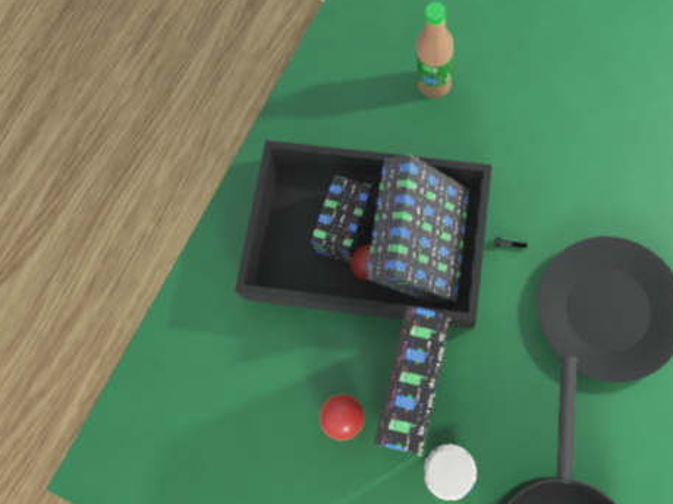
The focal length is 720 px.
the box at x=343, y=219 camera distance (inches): 45.5
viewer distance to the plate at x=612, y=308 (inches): 44.9
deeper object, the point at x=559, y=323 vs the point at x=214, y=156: point at x=214, y=156
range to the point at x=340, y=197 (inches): 45.9
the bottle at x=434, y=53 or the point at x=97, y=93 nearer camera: bottle at x=434, y=53
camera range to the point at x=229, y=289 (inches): 48.6
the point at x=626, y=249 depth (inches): 45.2
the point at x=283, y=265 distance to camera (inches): 48.4
